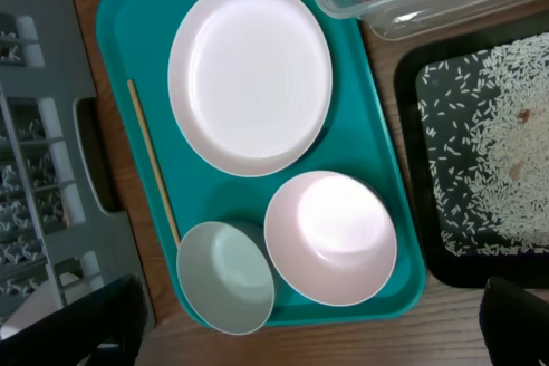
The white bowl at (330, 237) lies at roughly 35.2 cm from the camera.
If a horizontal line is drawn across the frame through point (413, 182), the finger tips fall below it.
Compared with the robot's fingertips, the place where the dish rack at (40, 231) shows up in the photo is higher.
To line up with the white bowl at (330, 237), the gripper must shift right.
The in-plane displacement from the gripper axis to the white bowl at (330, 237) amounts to 1.7 cm to the right and 14.0 cm down.
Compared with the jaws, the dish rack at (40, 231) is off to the left.
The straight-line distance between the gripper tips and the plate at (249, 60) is 30.5 cm.
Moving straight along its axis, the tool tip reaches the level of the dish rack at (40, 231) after 24.9 cm.
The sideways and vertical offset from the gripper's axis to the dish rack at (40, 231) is 29.6 cm to the left and 15.7 cm down.
